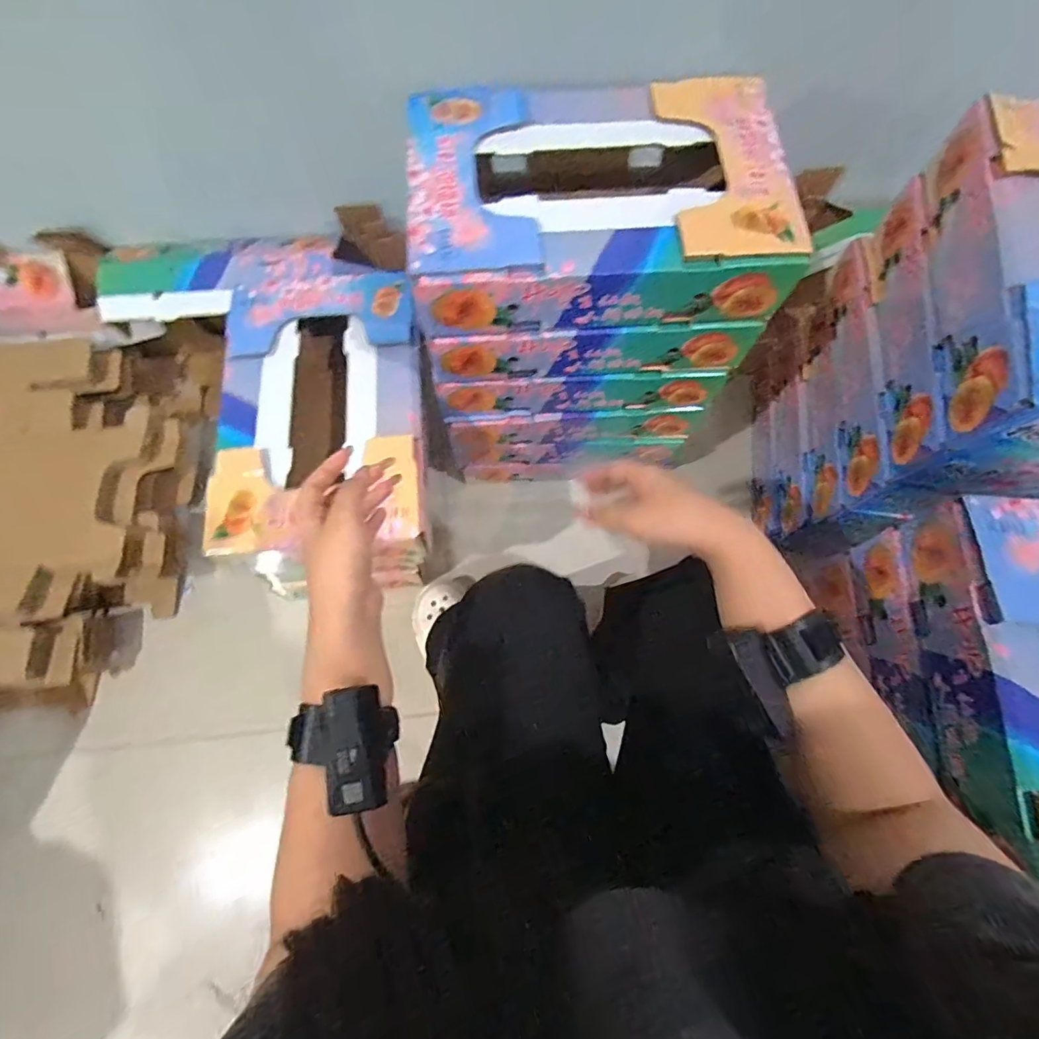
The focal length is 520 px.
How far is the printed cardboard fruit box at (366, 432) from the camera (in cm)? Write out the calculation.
Opposite edges: (256, 290), (256, 554)
Real span ≈ 35.3 cm
Span in the image = 554 − 290 = 264 px
Depth = focal length × real span ÷ span in the image = 520 × 35.3 ÷ 264 = 69.5 cm
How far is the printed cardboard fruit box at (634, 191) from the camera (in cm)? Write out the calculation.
Opposite edges: (407, 214), (797, 196)
Real span ≈ 44.2 cm
Span in the image = √((797 − 407)² + (214 − 196)²) = 390 px
Depth = focal length × real span ÷ span in the image = 520 × 44.2 ÷ 390 = 58.9 cm
